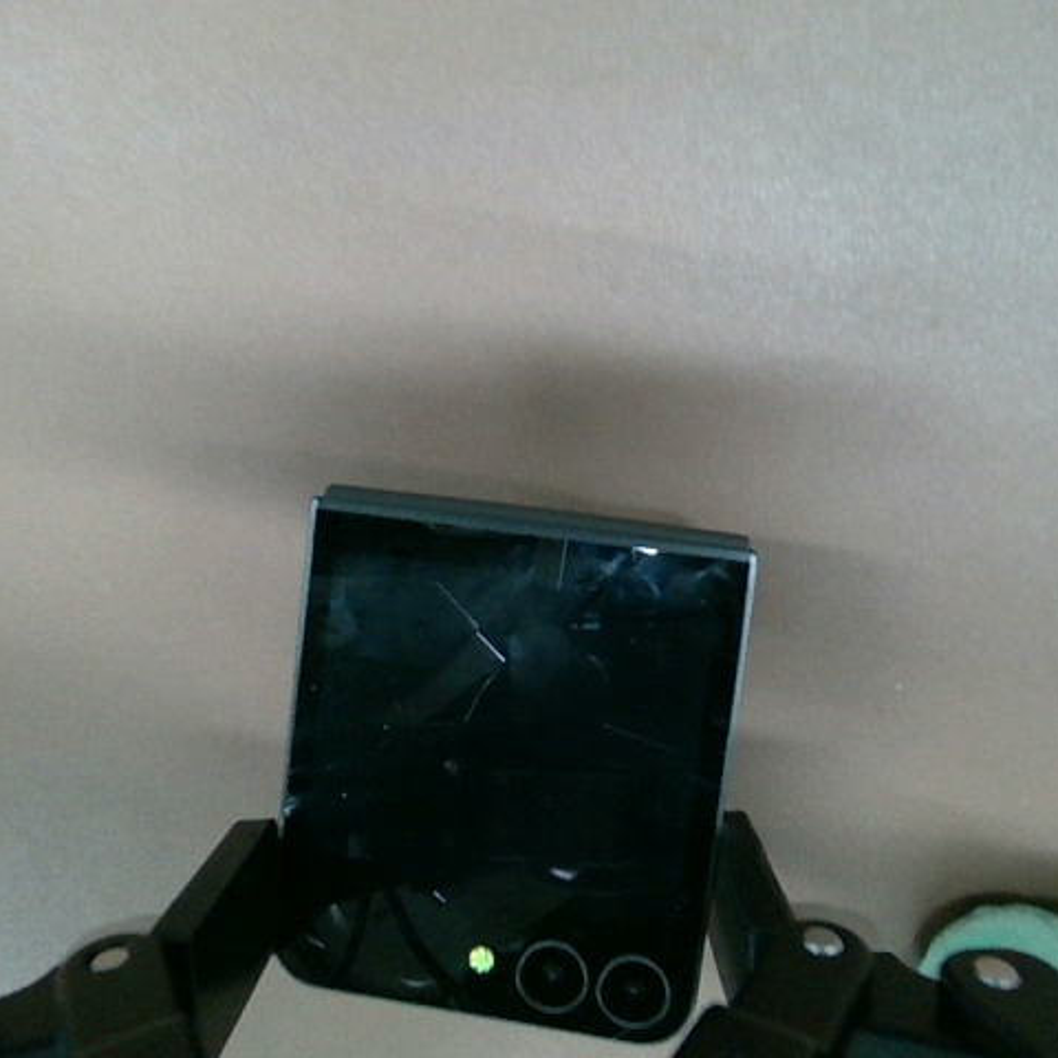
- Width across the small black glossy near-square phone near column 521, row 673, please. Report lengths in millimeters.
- ~69 mm
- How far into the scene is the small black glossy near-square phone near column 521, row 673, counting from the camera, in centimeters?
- ~13.4 cm
